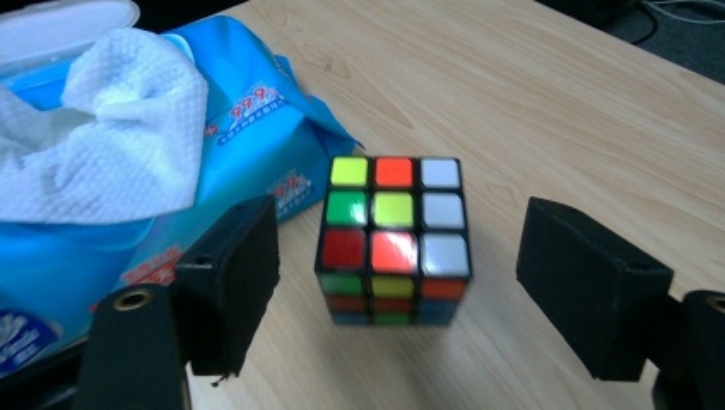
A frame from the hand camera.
(1) Is the puzzle cube more than 89 millimetres in width? Return a boolean.
Solution: False
(2) Compare the depth of the white wipe and the puzzle cube. Which is farther?
Solution: The white wipe.
(3) Using depth, how far is the puzzle cube at pixel (392, 240) from the white wipe at pixel (120, 154)?
Solution: About 123 millimetres.
